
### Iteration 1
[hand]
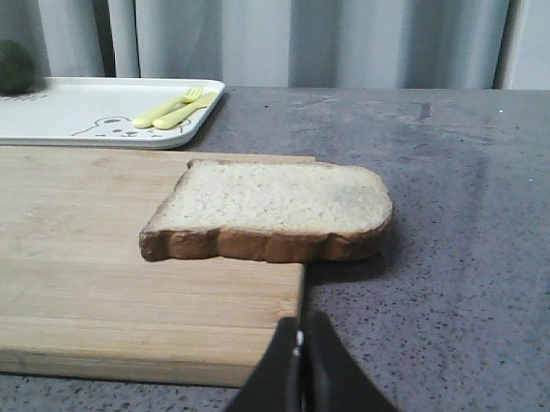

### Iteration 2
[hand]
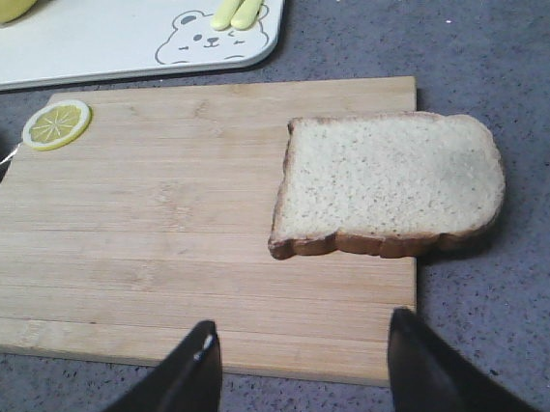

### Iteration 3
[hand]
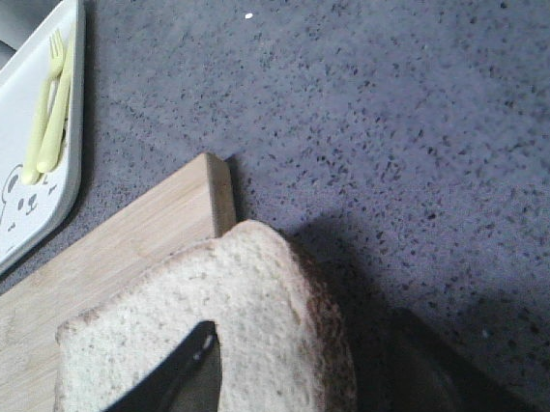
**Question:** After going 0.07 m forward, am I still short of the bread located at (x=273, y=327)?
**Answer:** No

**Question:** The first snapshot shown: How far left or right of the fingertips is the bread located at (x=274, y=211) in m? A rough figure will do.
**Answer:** 0.02 m left

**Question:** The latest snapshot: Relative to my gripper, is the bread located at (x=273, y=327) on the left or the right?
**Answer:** Left

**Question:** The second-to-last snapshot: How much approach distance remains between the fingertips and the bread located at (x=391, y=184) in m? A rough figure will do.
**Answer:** 0.18 m

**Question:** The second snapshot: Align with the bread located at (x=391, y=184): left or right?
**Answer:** Right

